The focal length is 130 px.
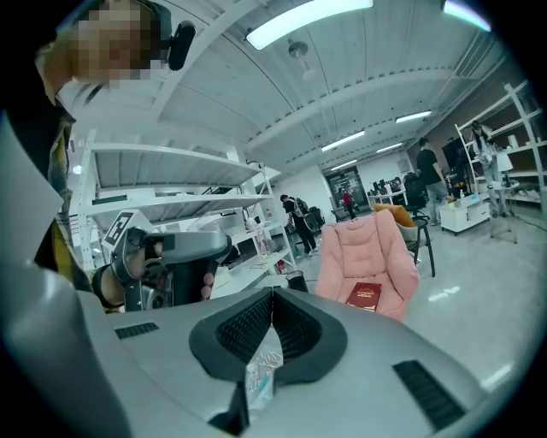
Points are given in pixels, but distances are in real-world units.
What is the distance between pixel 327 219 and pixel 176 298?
17.297ft

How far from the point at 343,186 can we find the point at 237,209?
5351mm

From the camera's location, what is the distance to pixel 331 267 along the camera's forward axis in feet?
2.962

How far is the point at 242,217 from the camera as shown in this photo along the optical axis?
1342 mm

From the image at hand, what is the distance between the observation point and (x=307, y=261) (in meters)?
3.013

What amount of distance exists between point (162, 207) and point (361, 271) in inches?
64.28

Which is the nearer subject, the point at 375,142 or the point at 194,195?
the point at 194,195

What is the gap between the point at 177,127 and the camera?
4.318 feet

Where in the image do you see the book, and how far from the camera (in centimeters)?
[367,294], 61.2 centimeters

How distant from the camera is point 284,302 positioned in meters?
0.089

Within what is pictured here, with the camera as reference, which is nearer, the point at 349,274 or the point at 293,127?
the point at 349,274

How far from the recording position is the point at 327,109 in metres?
2.069

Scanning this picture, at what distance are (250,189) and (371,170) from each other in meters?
5.488

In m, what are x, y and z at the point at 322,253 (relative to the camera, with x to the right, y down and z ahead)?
(0.416, 0.279, 1.046)

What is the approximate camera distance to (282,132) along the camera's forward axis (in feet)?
7.501

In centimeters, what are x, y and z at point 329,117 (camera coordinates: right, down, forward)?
(125.3, -232.6, 232.5)

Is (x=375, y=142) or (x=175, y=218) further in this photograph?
(x=375, y=142)

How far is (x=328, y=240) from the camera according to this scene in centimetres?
109.6
